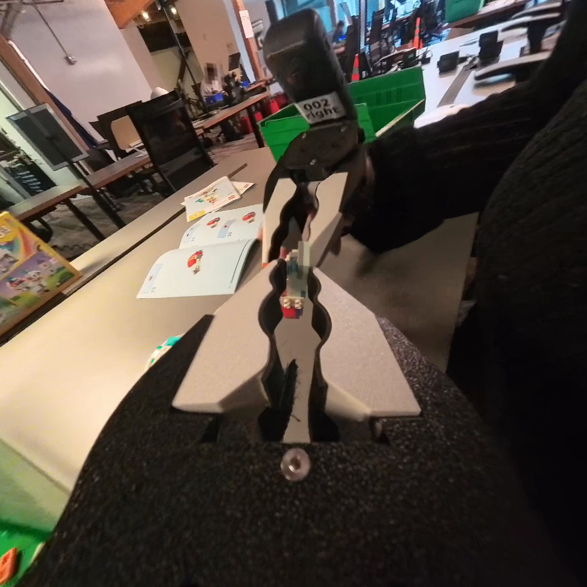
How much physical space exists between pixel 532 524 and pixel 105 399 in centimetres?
32.3

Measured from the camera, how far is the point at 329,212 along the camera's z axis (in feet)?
0.665

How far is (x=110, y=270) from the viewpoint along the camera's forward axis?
47.8 centimetres

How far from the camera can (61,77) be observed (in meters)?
4.665

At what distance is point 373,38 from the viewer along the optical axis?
13.707 ft

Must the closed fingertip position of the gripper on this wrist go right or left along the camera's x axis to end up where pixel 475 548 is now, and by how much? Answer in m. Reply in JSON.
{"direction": "right", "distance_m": 0.029}

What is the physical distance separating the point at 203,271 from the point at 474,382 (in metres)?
0.331

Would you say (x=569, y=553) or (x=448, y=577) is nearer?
(x=448, y=577)

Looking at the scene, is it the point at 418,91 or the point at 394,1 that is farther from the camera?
the point at 394,1

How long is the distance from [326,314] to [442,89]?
128.0cm

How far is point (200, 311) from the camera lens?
0.310m

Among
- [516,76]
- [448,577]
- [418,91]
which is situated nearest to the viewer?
[448,577]

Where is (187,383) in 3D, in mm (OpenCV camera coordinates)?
(-30, 25, 69)

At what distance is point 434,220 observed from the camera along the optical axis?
30.1cm

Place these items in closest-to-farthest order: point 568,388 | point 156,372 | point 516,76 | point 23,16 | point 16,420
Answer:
point 156,372
point 568,388
point 16,420
point 516,76
point 23,16

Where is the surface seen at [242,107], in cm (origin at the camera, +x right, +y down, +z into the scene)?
(-57.7, -210.6, 279.2)

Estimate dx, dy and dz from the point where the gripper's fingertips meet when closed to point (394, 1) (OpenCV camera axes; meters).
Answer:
(1.801, -5.208, 4.251)

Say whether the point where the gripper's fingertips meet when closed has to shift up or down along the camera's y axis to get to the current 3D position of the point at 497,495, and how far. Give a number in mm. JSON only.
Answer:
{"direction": "down", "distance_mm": 55}

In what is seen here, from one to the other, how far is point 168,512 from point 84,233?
4.648 metres

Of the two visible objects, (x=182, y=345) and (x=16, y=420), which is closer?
(x=182, y=345)

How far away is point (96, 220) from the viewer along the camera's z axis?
3.847 m

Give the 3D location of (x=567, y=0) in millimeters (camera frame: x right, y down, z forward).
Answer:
(1488, -1592, 1338)

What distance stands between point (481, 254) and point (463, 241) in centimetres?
13.2

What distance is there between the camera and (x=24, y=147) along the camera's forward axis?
4888 mm

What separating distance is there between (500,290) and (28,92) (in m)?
5.725

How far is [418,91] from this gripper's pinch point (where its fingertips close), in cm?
59.0

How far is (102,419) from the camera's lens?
237 mm
